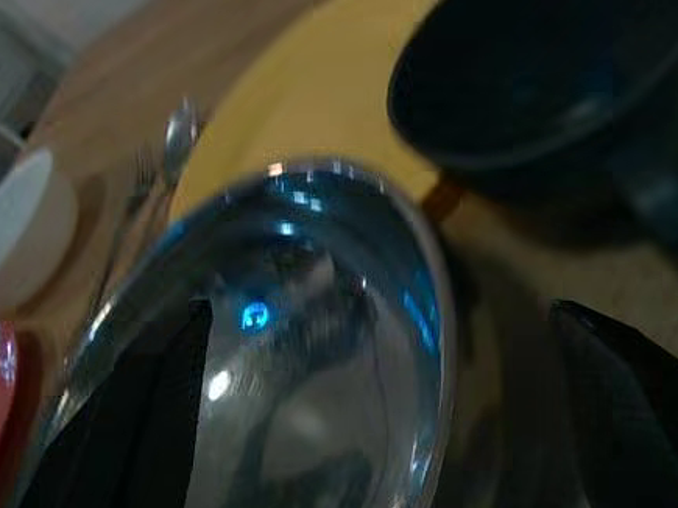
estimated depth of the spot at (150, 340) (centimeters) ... 8.8
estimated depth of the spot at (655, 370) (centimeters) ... 8.3
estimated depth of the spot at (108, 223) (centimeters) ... 45.9
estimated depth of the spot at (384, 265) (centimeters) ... 18.3
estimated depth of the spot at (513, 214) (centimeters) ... 22.7
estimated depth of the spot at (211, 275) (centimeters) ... 22.8
